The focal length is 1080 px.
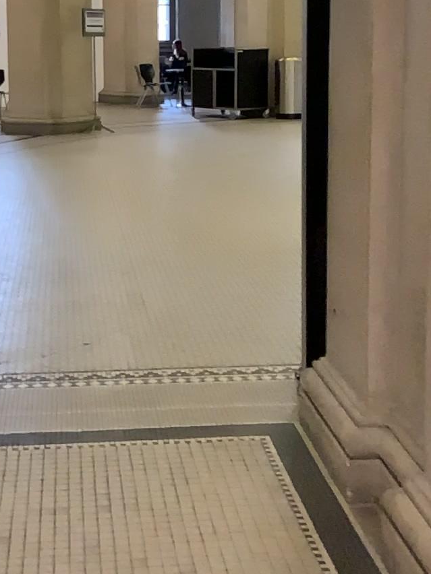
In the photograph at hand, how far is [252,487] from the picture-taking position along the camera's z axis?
370 centimetres

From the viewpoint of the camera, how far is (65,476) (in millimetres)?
3755

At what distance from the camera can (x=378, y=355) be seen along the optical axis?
3685 millimetres

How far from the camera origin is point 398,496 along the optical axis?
3.07 m

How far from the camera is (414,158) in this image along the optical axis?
331 cm

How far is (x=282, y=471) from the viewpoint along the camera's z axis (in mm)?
3839
